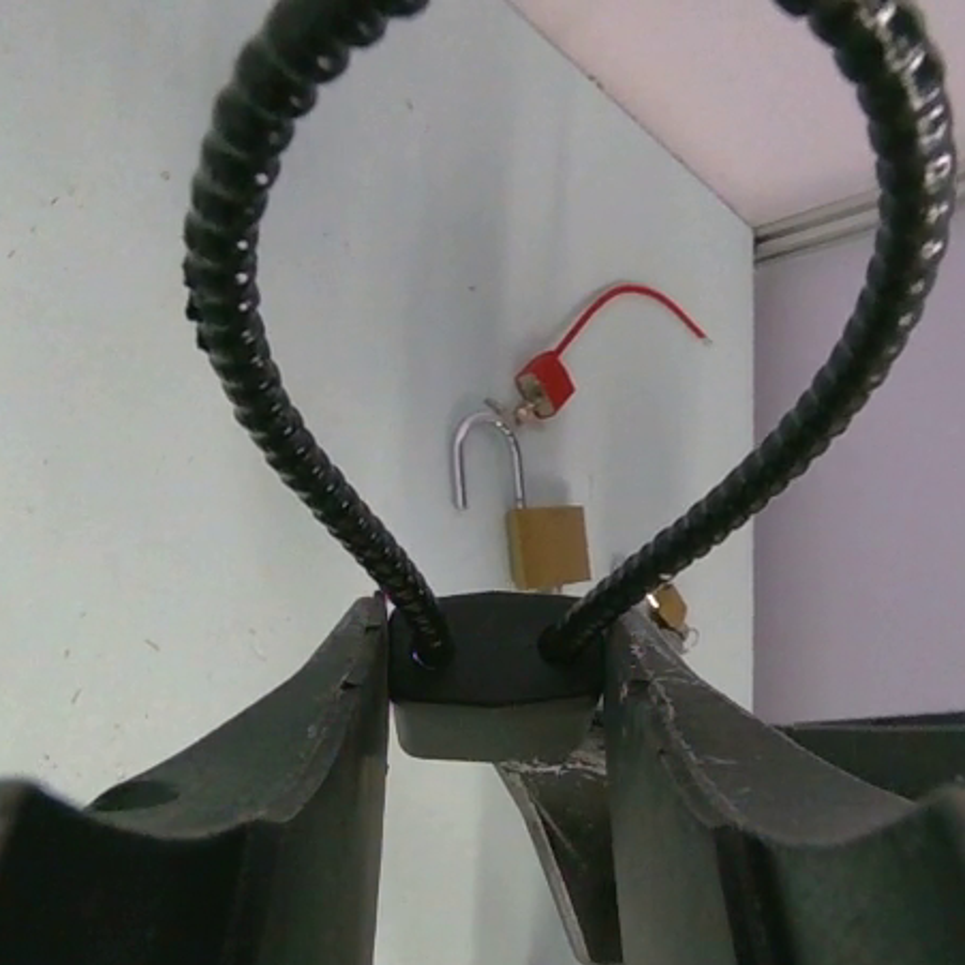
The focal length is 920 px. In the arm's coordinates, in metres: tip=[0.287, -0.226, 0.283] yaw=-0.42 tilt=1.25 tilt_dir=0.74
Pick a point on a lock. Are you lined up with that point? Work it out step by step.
Lock: pixel (546, 529)
Spot straight below the gripper: (508, 632)
Error right in the image ~ 0.331 m
Error up in the image ~ 0.088 m
Image right, in the arm's axes = (cos(yaw), sin(yaw)) = (cos(-0.42), sin(-0.42)) = (0.913, -0.408)
Image up, in the arm's axes = (-sin(yaw), cos(yaw)) = (0.408, 0.913)
Move = error right * image right + error up * image up = 0.331 * (0.913, -0.408) + 0.088 * (0.408, 0.913) = (0.338, -0.055) m
New position = tip + move = (0.287, -0.226) + (0.338, -0.055) = (0.625, -0.281) m
Distance to move = sqrt(0.338**2 + (-0.055)**2) = 0.342 m
Lined up (within 0.02 m)? 0.342 >= 0.02, so no
